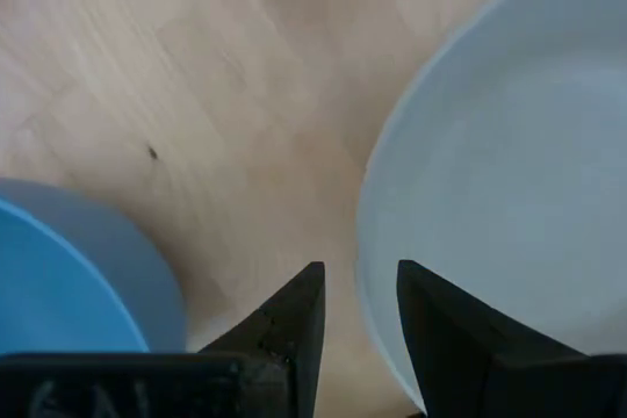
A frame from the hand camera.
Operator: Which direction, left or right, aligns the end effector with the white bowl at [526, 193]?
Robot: right
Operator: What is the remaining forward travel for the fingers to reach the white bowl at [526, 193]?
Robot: approximately 5.8 cm
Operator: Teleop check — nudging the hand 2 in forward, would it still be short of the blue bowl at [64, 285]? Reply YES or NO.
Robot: YES
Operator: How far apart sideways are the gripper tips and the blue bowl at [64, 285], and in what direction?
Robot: left 15.1 cm
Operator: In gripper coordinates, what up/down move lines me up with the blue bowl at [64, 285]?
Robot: down 5.2 cm
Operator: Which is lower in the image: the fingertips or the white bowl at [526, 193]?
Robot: the fingertips
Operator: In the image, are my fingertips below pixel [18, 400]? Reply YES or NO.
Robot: NO
